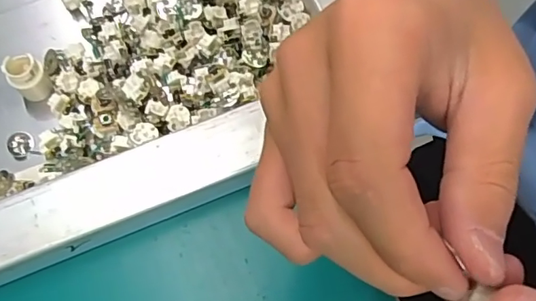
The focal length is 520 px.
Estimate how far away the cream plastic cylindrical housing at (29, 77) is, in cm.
31.3
